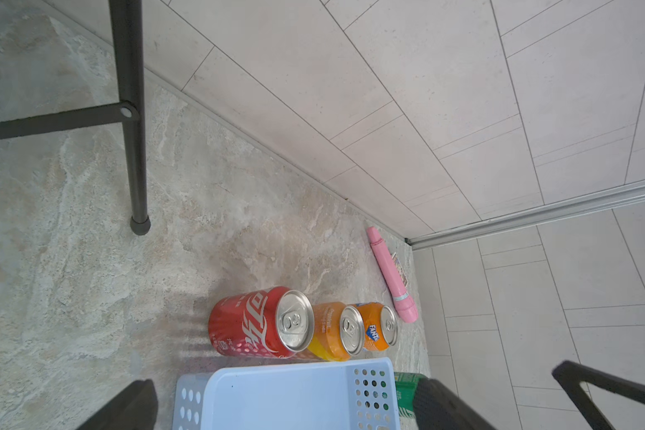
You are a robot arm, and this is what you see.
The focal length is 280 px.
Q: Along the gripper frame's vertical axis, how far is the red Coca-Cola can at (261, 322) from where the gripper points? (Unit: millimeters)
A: For the arm to point straight at the red Coca-Cola can at (261, 322), its up/down shift in gripper coordinates is 98 mm down.
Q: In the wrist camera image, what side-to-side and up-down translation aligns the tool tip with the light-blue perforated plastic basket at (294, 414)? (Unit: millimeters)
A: That's 10 mm to the right and 290 mm down.
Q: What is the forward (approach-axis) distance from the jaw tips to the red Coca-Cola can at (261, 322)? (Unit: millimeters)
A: Approx. 129 mm.
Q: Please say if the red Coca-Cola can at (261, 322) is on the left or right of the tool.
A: Left, I think.
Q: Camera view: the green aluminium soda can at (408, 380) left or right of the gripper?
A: Hmm, right.
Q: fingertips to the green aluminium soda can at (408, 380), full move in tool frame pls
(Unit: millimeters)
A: The fingertips will meet the green aluminium soda can at (408, 380) after a gripper-frame move of 199 mm to the right, 322 mm down and 241 mm forward.
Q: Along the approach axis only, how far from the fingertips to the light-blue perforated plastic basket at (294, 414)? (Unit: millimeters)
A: 169 mm.
